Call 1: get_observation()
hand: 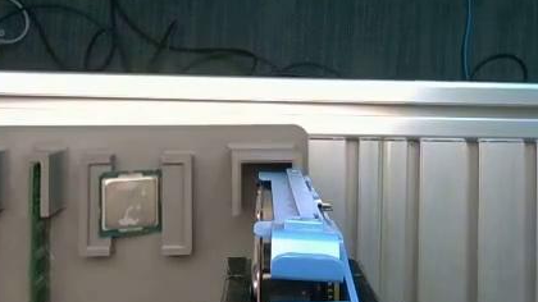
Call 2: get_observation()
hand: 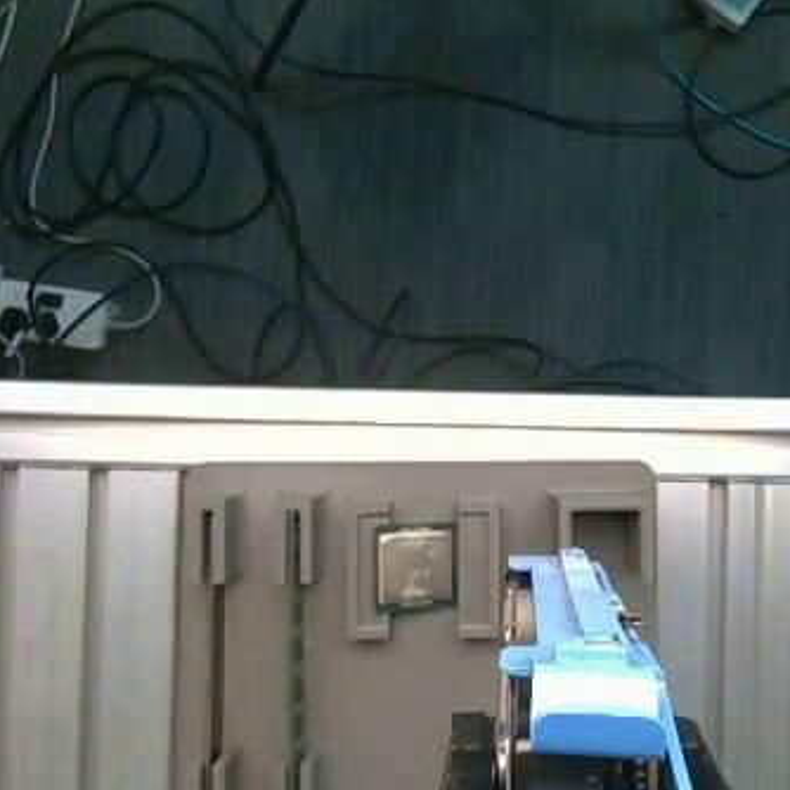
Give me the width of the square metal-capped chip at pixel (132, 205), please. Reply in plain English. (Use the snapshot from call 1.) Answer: My estimate is 3.5 cm.
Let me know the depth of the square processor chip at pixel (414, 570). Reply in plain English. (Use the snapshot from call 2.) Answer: Close to 40.3 cm.
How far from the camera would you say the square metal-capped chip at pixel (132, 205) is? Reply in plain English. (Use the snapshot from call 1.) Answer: 29.9 cm or so.
